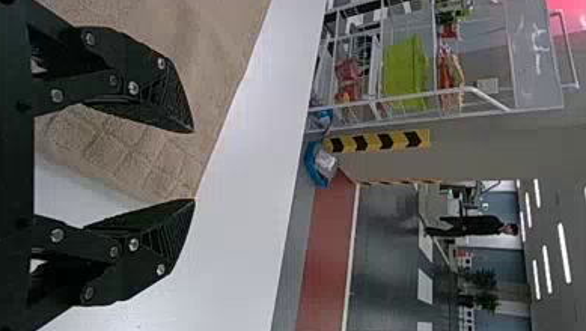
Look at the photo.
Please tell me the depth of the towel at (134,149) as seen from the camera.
approximately 30.3 centimeters
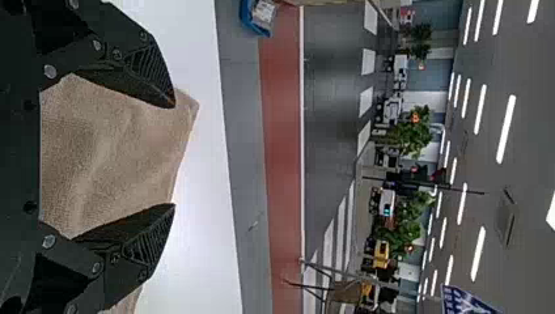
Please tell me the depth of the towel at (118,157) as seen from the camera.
approximately 27.6 centimeters
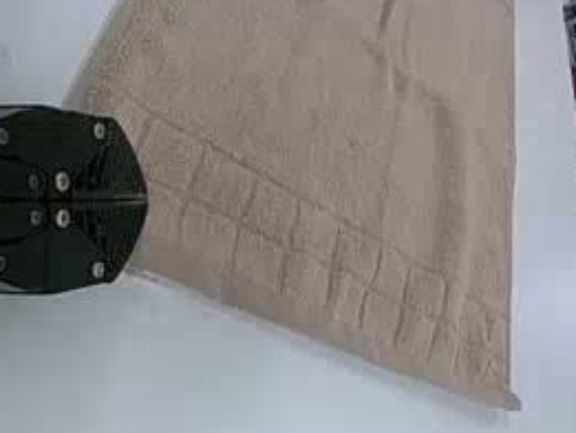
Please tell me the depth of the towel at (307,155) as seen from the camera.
approximately 28.4 centimeters
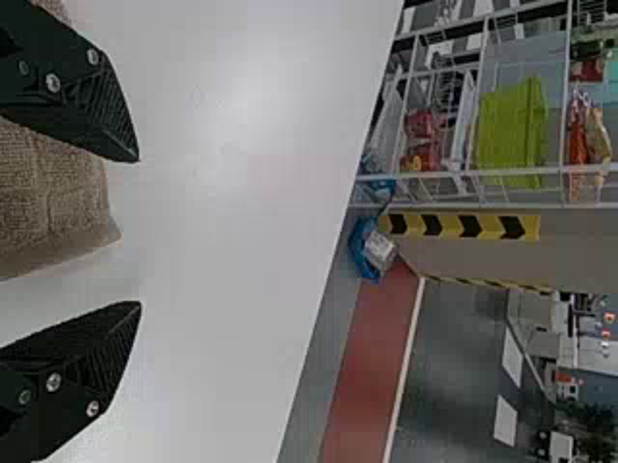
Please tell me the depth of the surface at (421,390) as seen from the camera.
approximately 324.1 centimeters
